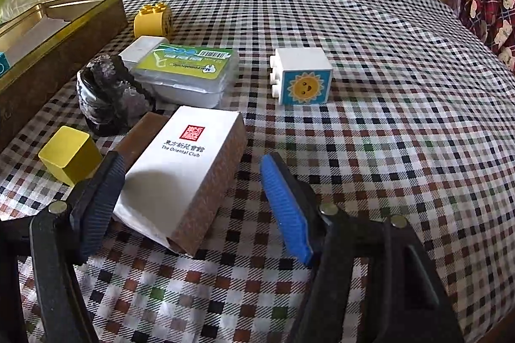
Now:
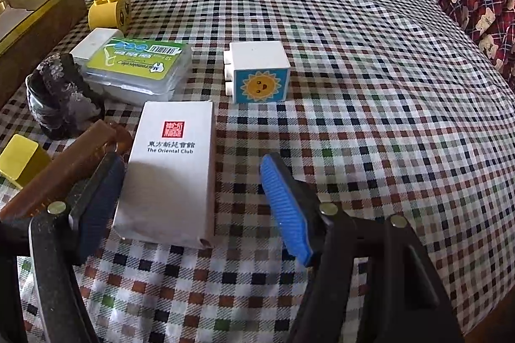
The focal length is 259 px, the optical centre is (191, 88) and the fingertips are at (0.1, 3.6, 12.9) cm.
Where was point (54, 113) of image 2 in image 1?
[107, 107]
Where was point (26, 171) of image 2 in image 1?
[74, 161]
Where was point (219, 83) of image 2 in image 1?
[265, 87]
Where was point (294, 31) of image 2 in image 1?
[329, 44]
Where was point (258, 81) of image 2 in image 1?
[304, 83]
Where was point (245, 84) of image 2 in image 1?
[291, 85]
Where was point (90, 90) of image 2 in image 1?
[142, 88]
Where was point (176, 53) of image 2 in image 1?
[226, 57]
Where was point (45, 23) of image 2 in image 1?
[84, 32]
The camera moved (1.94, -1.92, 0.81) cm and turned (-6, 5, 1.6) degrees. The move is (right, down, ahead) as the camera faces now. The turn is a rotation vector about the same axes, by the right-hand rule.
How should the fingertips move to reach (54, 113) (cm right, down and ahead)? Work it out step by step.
Same point in image 1: (107, 107)
Lens distortion: too large to triangulate
Depth ≈ 15.2 cm
Right of the camera ≈ -9.0 cm
Down from the camera ≈ 1.6 cm
From the fingertips = (right, down, depth) - fingertips = (-9.0, 1.6, 15.2) - (0.1, 3.6, 12.9) = (-9.1, -2.0, 2.3) cm
Between the fingers? no
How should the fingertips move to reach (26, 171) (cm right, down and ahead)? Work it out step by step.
Same point in image 1: (74, 161)
Lens distortion: too large to triangulate
Depth ≈ 12.6 cm
Right of the camera ≈ -9.9 cm
Down from the camera ≈ 4.9 cm
From the fingertips = (right, down, depth) - fingertips = (-9.9, 4.9, 12.6) - (0.1, 3.6, 12.9) = (-10.0, 1.3, -0.3) cm
Between the fingers? no
